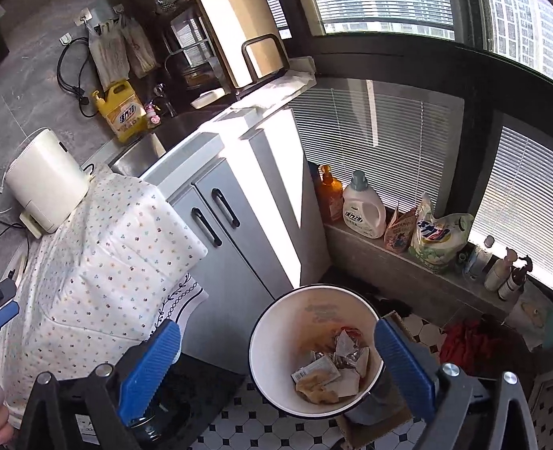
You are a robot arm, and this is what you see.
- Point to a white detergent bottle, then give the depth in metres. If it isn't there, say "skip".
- (364, 209), 0.766 m
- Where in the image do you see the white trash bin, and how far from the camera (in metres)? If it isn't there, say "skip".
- (276, 359), 0.456 m
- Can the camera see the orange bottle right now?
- yes
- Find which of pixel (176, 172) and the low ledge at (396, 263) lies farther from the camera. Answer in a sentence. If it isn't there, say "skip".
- The low ledge at (396, 263) lies farther out.
